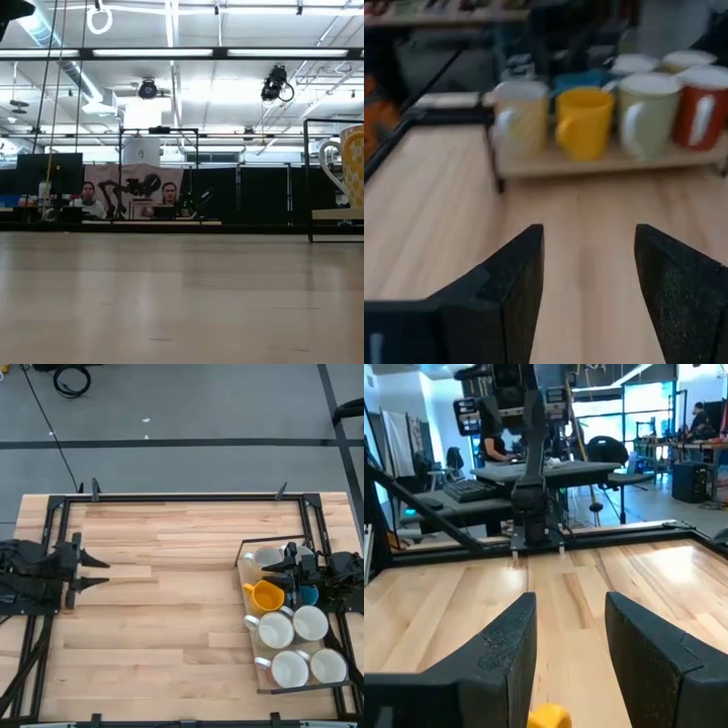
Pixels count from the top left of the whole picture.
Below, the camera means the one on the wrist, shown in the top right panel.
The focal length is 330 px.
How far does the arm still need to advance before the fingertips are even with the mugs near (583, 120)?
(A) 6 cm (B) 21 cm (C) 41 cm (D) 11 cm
(C)
